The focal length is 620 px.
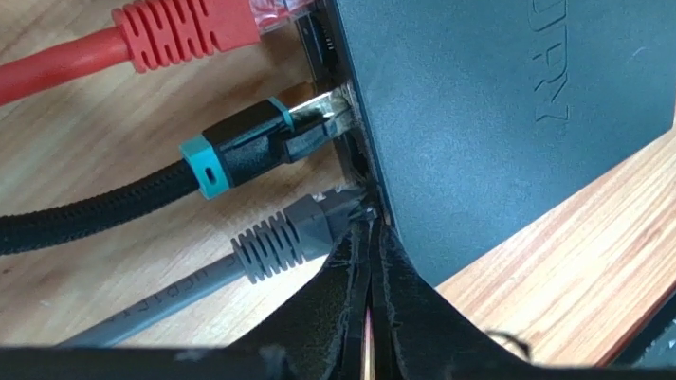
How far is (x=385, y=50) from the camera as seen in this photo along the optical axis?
0.12m

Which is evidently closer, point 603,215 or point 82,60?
point 82,60

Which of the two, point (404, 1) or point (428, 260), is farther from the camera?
point (428, 260)

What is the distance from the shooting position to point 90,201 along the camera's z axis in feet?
0.39

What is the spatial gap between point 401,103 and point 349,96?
11 millimetres

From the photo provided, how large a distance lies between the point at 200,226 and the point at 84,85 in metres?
0.04

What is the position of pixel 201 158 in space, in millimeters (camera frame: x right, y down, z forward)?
(-26, -6, 120)

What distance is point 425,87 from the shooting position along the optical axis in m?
0.13

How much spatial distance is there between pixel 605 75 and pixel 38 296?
14.2 cm

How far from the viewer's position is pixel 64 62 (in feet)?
0.33

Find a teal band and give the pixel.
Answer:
[207,168]

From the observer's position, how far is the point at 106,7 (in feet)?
0.37

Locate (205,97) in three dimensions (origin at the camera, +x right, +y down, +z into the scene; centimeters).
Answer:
(-2.8, -2.0, 13.2)

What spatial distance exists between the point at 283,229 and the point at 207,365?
107 millimetres

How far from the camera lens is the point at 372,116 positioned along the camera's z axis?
12.4 centimetres

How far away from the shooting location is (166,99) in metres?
0.13

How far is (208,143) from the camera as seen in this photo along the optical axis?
4.76 inches

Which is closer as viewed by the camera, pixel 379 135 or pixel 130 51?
pixel 130 51
